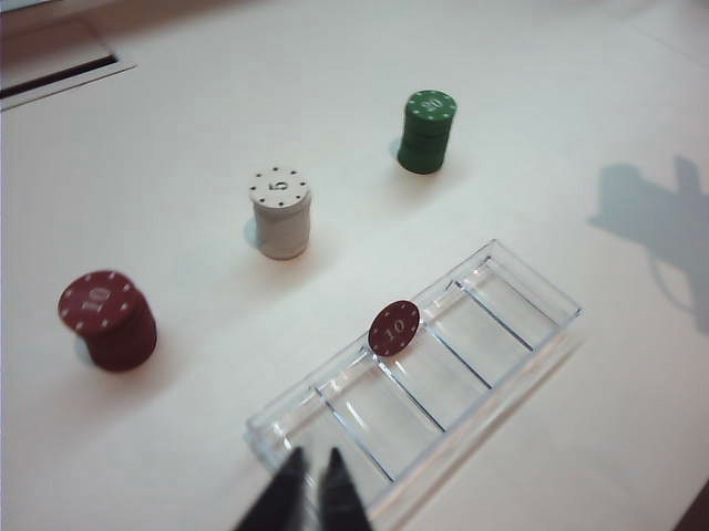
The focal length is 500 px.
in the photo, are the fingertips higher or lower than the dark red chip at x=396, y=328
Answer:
lower
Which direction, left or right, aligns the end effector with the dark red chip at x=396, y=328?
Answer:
right
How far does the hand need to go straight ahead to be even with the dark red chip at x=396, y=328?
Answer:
18.7 centimeters
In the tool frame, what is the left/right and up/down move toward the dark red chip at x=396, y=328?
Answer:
2.7 centimeters to the right, 10.3 centimeters down
